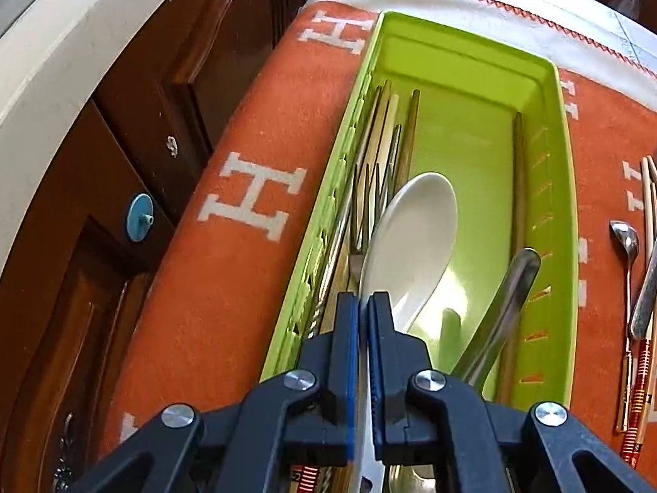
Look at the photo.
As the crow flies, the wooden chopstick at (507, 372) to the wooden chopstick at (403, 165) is 122 millimeters.
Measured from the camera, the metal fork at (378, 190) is 201 millimeters away.
